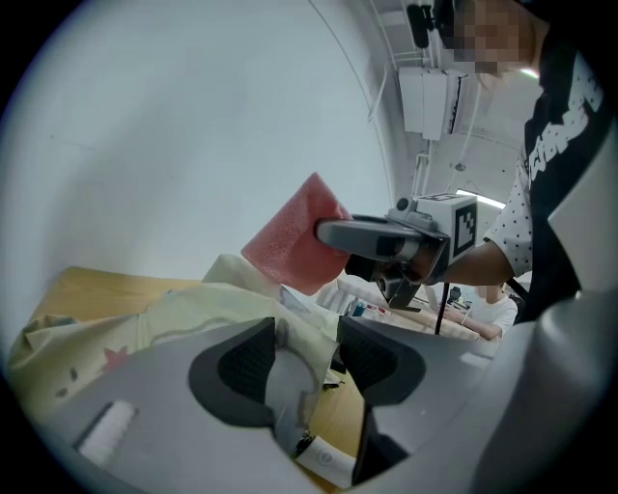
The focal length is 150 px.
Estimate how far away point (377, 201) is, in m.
1.551
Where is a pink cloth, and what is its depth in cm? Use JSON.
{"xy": [286, 251], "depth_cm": 14.6}
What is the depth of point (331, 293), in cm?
110.2
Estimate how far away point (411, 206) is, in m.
0.155
